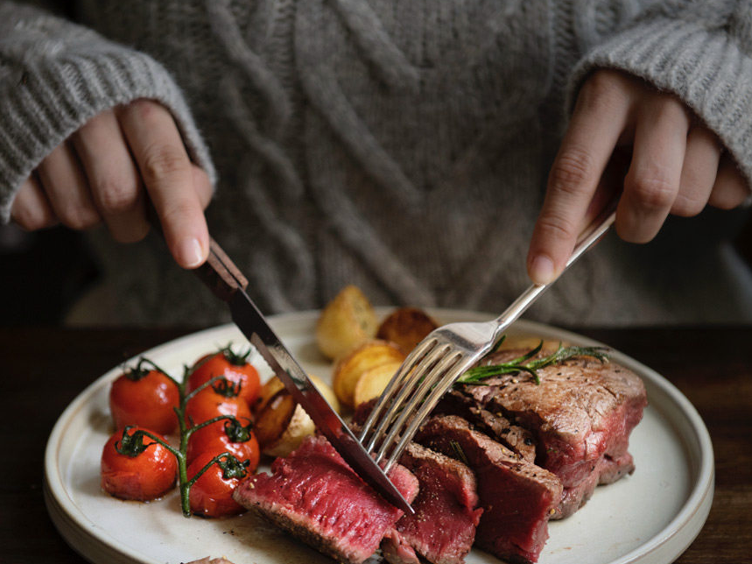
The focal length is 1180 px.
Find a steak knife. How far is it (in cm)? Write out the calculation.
Position in the image: (291, 371)
Edge pixels: (207, 258), (410, 513)
Size in the image = √((410 − 207)² + (513 − 258)²) = 326 px
Actual size ≈ 13.3 cm
Distance = focal length × actual size / size in the image = 1180 × 13.3 / 326 = 48.1 cm
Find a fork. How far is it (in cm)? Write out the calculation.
Position in the image: (451, 361)
Edge pixels: (364, 445), (616, 203)
Size in the image = √((616 − 364)² + (445 − 203)²) = 349 px
Actual size ≈ 14.1 cm
Distance = focal length × actual size / size in the image = 1180 × 14.1 / 349 = 47.7 cm
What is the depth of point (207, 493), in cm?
47.1
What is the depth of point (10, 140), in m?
0.537
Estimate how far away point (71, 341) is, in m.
0.653
